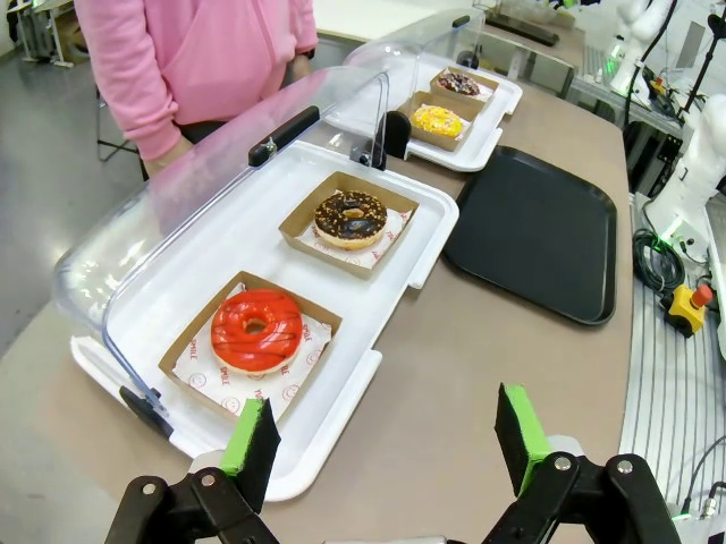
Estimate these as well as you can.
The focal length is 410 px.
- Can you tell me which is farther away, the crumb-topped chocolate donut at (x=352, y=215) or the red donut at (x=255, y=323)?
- The crumb-topped chocolate donut is the more distant one.
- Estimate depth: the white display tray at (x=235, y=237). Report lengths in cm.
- 52.5 cm, roughly.
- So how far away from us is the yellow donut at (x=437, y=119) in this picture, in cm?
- The camera is 69.8 cm from the yellow donut at (x=437, y=119).
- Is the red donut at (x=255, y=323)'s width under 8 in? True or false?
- True
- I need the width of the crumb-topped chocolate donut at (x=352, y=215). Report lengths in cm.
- Best guess: 9.2 cm.
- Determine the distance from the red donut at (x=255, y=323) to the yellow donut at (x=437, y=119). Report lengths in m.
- Just about 0.504 m.
